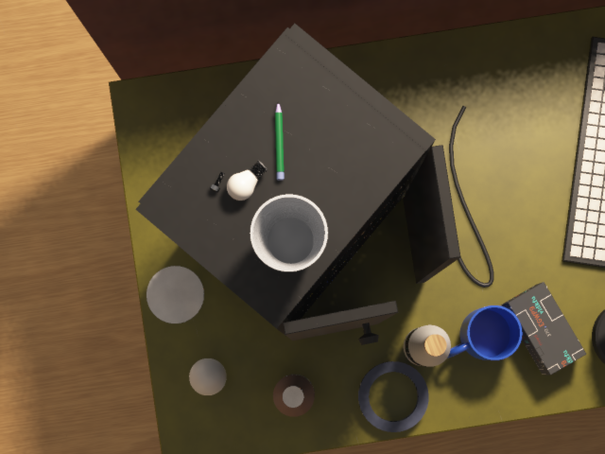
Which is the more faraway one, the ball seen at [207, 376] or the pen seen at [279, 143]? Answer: Comparing how far the ball seen at [207, 376] and the pen seen at [279, 143] are from the camera, the farther is the ball.
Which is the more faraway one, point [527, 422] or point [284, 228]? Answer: Comparing how far point [527, 422] and point [284, 228] are from the camera, the farther is point [527, 422].
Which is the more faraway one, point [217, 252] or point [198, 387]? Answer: Comparing how far point [217, 252] and point [198, 387] are from the camera, the farther is point [198, 387].
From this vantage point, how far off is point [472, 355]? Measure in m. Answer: The range from the camera to point [472, 355] is 2.08 metres.
